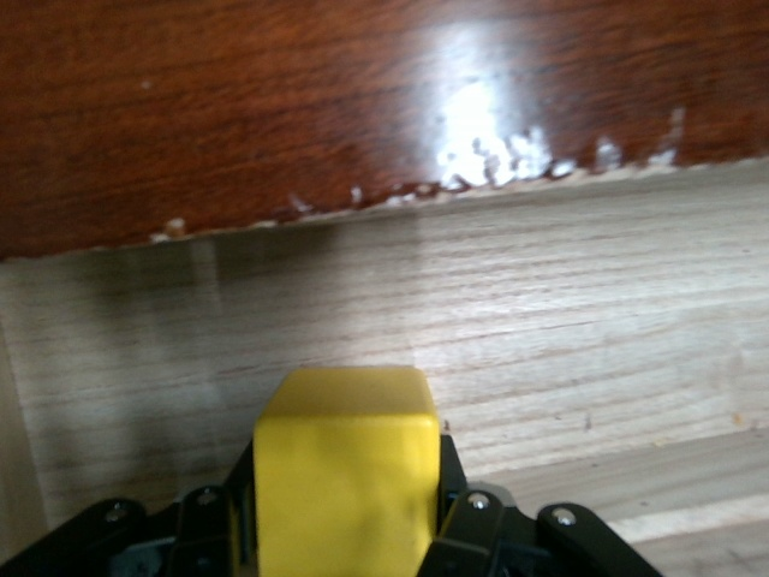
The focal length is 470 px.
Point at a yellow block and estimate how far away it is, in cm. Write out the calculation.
Position in the image: (349, 438)
Endpoints: (255, 472), (439, 472)
Size in pixels = 439 - 255 = 184 px
True size: about 4.9 cm
Distance from the camera = focal length * true size / size in pixels = 470 * 4.9 / 184 = 12.5 cm
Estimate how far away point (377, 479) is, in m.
0.122
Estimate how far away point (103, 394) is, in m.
0.162
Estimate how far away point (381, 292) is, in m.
0.170
